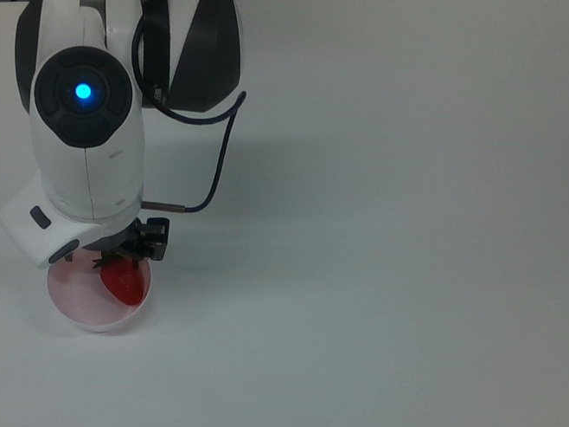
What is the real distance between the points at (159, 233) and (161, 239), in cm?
0.7
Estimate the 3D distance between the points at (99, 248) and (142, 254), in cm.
9.5
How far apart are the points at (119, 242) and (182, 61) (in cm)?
20.4
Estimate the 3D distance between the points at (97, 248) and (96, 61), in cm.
23.2
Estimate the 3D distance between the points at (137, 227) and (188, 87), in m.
0.195
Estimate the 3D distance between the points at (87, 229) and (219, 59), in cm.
17.7
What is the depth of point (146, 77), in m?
0.605
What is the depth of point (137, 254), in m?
0.818
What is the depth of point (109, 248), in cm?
74.0
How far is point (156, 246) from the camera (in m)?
0.790
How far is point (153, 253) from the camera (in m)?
0.810
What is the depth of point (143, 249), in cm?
82.4
